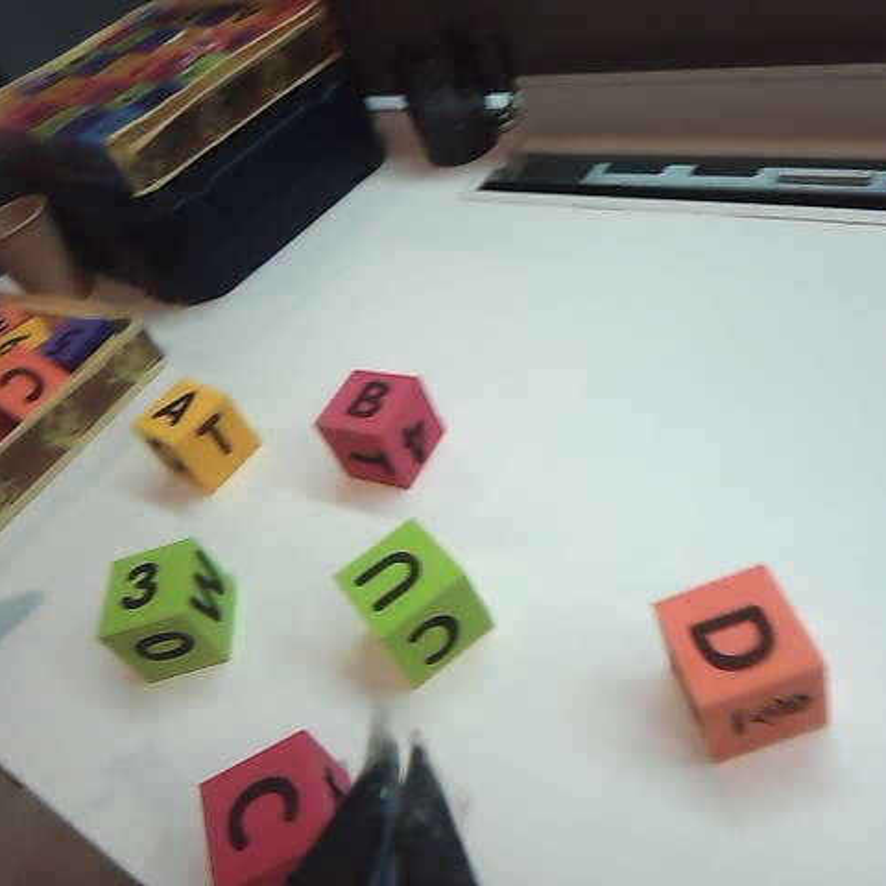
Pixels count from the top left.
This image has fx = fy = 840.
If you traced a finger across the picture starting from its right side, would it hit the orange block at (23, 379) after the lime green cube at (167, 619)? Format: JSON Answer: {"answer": "yes"}
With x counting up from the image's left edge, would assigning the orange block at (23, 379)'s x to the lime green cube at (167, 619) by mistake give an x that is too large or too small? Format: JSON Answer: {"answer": "too small"}
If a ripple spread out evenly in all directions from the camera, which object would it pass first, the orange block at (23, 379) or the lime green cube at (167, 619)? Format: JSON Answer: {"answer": "the lime green cube"}
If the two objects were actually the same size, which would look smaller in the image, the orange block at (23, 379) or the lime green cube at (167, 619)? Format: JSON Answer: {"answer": "the orange block"}
